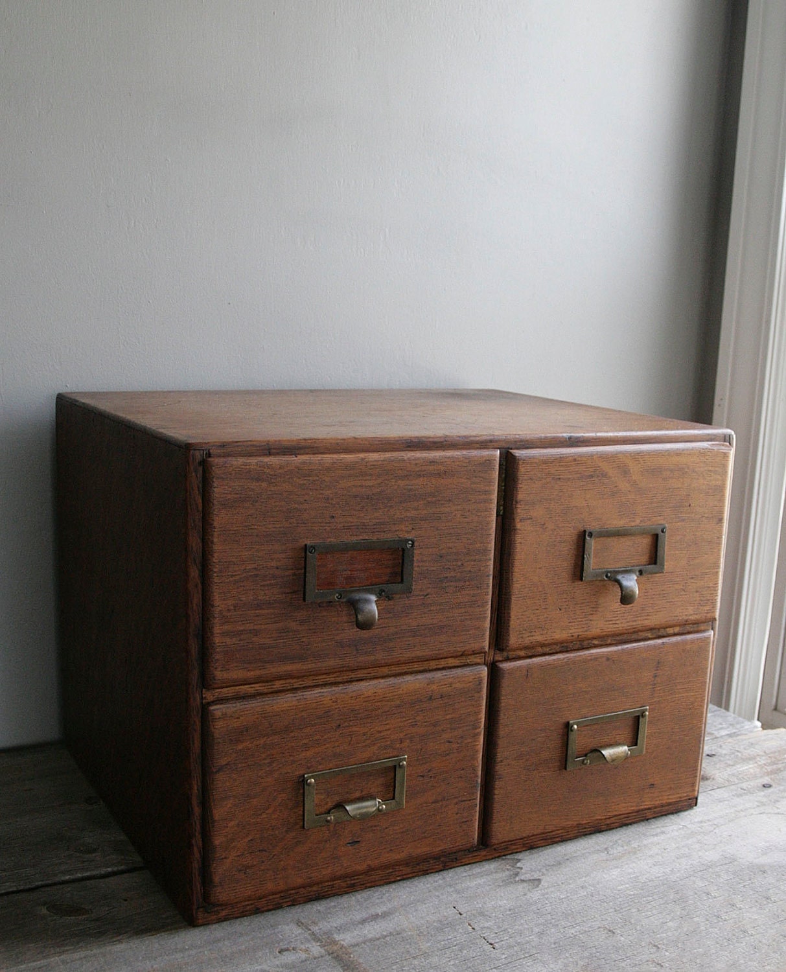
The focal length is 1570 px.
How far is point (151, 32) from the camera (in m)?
1.19
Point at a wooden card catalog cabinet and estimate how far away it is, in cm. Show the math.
Position in the image: (378, 629)
Edges: (62, 648), (713, 604)
Size in the image = √((713 - 62)² + (648 - 604)²) = 652 px
Actual size ≈ 42.4 cm
Depth = focal length × actual size / size in the image = 1570 × 42.4 / 652 = 102.1 cm
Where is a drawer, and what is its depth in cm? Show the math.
Position in the image: (347, 558)
Edges: (204, 587), (492, 532)
Size in the image = √((492 - 204)² + (587 - 532)²) = 293 px
Actual size ≈ 18.2 cm
Depth = focal length × actual size / size in the image = 1570 × 18.2 / 293 = 97.5 cm
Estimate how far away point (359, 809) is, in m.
1.00
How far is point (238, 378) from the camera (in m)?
1.27
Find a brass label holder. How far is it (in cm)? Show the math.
Position in the image: (365, 593)
Edges: (304, 585), (414, 569)
Size in the image = √((414 - 304)² + (585 - 569)²) = 111 px
Actual size ≈ 6.9 cm
Depth = focal length × actual size / size in the image = 1570 × 6.9 / 111 = 97.6 cm
